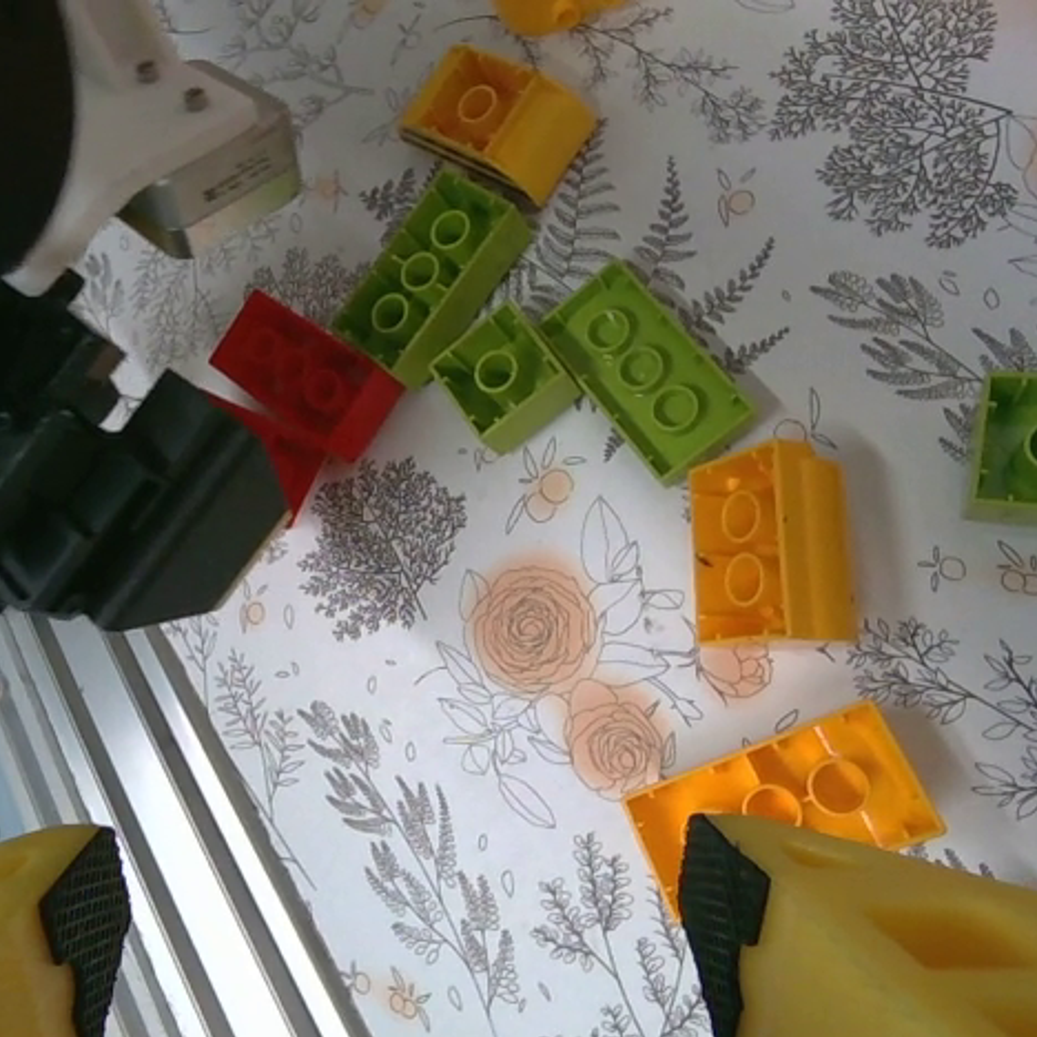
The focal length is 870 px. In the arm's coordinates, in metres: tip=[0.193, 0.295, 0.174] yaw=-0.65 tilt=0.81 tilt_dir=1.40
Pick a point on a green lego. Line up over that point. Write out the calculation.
Green lego: at (634, 360)
Where the gripper would land: (646, 799)
Error right in the image ~ 0.006 m
Error up in the image ~ 0.123 m
Image right, in the arm's axes = (cos(yaw), sin(yaw)) = (cos(-0.65), sin(-0.65)) = (0.796, -0.605)
Image up, in the arm's axes = (-sin(yaw), cos(yaw)) = (0.605, 0.796)
Move = error right * image right + error up * image up = 0.006 * (0.796, -0.605) + 0.123 * (0.605, 0.796) = (0.079, 0.094) m
Target = tip + move = (0.193, 0.295) + (0.079, 0.094) = (0.272, 0.389) m
Length of the move = sqrt(0.079**2 + 0.094**2) = 0.123 m
Already lined up (within 0.02 m)? 0.123 >= 0.02, so no
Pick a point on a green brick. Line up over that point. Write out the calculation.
Green brick: at (501, 375)
Where the gripper would land: (646, 799)
Error right in the image ~ -0.034 m
Error up in the image ~ 0.125 m
Image right, in the arm's axes = (cos(yaw), sin(yaw)) = (cos(-0.65), sin(-0.65)) = (0.796, -0.605)
Image up, in the arm's axes = (-sin(yaw), cos(yaw)) = (0.605, 0.796)
Move = error right * image right + error up * image up = -0.034 * (0.796, -0.605) + 0.125 * (0.605, 0.796) = (0.049, 0.120) m
Target = tip + move = (0.193, 0.295) + (0.049, 0.120) = (0.242, 0.415) m
Length of the move = sqrt(0.049**2 + 0.120**2) = 0.130 m
Already lined up (within 0.02 m)? 0.130 >= 0.02, so no
